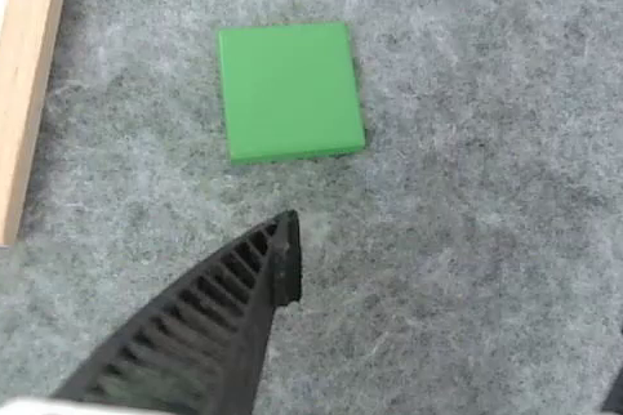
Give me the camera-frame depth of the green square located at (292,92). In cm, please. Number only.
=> 15.6
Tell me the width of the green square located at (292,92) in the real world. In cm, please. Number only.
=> 3.6
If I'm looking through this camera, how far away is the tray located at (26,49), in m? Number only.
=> 0.145
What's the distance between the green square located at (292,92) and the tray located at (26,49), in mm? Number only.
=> 66
